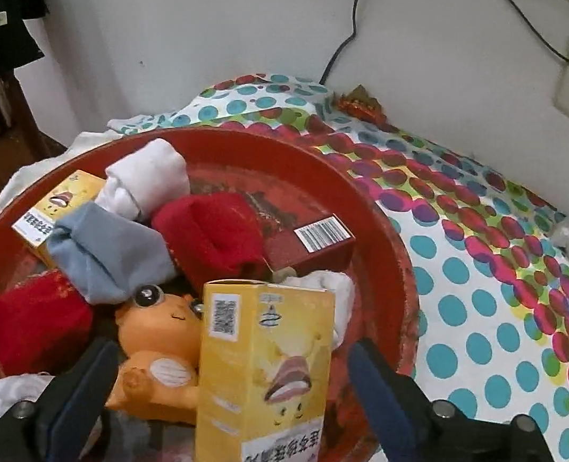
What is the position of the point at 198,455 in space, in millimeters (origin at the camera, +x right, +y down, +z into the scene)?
(-32, 92, 107)

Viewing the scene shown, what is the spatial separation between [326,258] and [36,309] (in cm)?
17.6

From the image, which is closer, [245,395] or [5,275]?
[245,395]

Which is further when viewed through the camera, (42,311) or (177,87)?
(177,87)

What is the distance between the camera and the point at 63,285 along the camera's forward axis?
0.508ft

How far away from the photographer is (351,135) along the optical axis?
352 millimetres

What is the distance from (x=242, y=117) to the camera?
34.0 cm

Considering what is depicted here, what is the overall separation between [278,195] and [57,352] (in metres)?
0.21

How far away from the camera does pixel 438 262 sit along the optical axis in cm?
23.6

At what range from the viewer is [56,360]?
146 millimetres

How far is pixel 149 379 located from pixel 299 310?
0.224ft

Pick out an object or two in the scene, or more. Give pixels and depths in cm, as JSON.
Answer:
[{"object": "orange toy", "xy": [159, 344], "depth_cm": 14.1}]

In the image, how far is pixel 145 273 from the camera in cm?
15.9

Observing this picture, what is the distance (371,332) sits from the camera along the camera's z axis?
189 millimetres

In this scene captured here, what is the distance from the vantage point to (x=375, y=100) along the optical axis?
1.262ft

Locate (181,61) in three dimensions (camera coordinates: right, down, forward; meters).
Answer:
(-0.183, -0.327, 0.539)

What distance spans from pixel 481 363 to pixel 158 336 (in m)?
0.20

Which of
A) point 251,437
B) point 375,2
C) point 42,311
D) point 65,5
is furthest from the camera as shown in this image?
point 65,5
